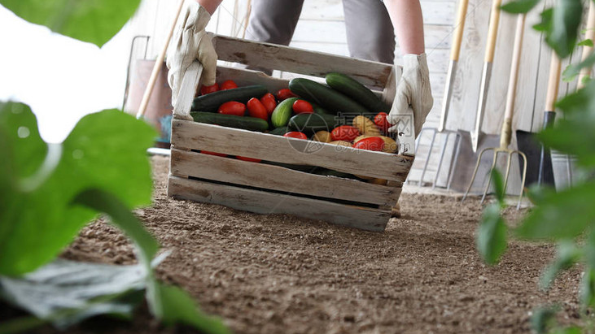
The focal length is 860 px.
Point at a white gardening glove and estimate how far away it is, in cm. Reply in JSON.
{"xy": [192, 49], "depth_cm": 178.0}
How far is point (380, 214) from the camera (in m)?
1.662
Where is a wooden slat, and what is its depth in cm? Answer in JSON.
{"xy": [288, 150], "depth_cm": 161.3}
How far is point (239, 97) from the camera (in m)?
1.845
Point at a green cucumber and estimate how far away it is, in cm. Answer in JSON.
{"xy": [325, 97], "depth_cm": 184.5}
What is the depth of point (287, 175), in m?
1.637
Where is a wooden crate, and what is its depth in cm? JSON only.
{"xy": [285, 150], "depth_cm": 161.3}
